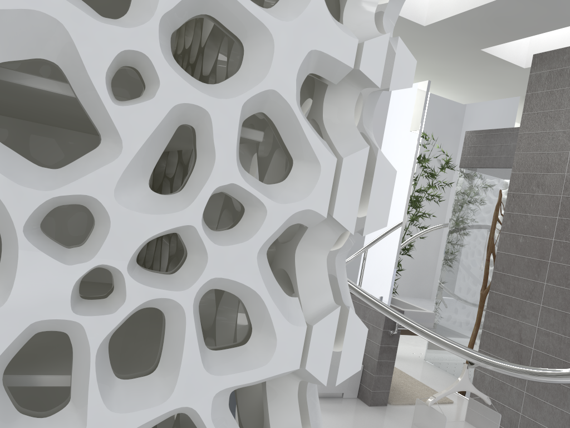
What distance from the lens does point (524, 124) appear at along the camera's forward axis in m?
3.27

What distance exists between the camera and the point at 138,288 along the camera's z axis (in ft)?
2.40

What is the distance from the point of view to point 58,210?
153 cm

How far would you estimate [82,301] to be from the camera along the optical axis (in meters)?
0.74

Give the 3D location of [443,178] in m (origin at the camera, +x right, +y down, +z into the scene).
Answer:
(4.05, -0.91, 12.64)

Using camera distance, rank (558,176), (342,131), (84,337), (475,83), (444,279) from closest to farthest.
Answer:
(84,337) → (342,131) → (558,176) → (444,279) → (475,83)

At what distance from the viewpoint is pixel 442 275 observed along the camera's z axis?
599cm

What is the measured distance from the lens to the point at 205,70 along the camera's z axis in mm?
1838

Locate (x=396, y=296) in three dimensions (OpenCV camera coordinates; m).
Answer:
(2.78, 2.05, 12.31)

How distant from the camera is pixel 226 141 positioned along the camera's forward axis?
0.77 m

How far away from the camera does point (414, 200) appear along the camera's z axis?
836cm

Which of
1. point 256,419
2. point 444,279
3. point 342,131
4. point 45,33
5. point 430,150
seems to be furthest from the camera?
point 430,150

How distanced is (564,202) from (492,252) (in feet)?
7.25

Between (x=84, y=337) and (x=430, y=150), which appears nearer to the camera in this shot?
(x=84, y=337)

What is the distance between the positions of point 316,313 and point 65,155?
1027mm

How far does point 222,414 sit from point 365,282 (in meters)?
3.87

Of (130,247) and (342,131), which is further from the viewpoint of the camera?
(342,131)

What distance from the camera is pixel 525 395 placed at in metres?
2.97

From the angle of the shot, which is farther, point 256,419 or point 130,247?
point 256,419

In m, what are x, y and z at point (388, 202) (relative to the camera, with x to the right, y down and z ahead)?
(0.19, -0.02, 0.92)

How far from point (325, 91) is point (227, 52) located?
729 millimetres

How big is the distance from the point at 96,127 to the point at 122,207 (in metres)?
0.14

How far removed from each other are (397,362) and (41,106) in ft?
17.9
